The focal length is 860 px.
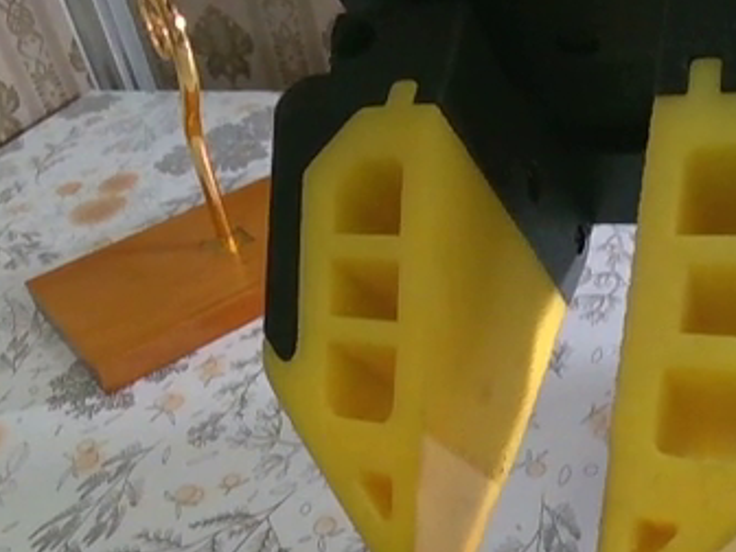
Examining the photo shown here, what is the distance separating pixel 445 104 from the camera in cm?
10.9

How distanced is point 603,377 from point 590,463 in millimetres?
54

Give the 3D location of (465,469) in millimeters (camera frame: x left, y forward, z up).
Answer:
(-13, 113, -26)

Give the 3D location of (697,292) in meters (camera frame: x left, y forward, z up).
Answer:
(-0.036, 0.090, -0.002)

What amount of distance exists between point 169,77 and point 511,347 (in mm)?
834

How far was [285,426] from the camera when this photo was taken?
0.40m

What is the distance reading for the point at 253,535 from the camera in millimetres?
346

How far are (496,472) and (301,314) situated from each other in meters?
0.04

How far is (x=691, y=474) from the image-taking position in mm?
86

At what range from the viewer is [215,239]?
529 mm

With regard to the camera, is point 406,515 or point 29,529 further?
point 29,529

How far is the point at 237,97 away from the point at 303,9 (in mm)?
97

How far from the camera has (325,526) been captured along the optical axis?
341mm

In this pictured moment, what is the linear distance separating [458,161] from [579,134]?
0.119ft

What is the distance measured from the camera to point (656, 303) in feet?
0.29

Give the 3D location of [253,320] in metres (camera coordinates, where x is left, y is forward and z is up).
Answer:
(0.062, 0.478, -0.026)

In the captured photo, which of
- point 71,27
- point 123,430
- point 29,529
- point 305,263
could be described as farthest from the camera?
point 71,27

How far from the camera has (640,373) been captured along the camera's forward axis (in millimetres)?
90

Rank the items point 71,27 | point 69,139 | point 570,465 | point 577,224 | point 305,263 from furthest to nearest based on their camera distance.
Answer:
point 71,27 → point 69,139 → point 570,465 → point 577,224 → point 305,263

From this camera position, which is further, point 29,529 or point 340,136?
point 29,529

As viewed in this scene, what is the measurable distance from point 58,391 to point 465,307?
38.9 centimetres

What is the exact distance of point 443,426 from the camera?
108 millimetres

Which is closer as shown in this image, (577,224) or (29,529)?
(577,224)
